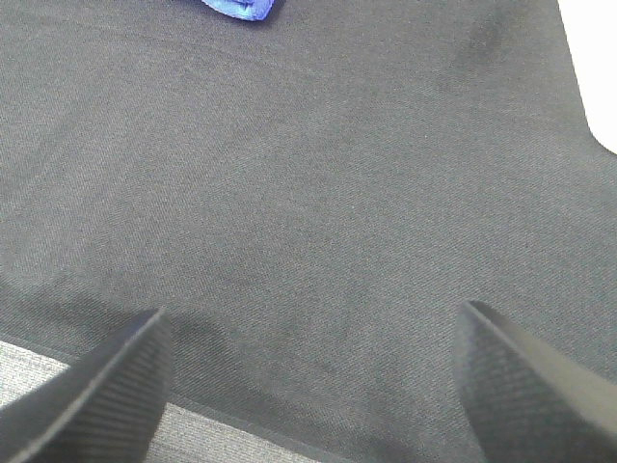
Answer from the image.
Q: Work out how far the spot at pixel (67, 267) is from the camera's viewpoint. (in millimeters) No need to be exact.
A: 344 millimetres.
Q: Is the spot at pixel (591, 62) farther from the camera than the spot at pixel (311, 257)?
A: Yes.
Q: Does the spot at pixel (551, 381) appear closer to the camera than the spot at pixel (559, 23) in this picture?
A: Yes.
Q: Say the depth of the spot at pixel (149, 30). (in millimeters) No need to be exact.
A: 438 millimetres.
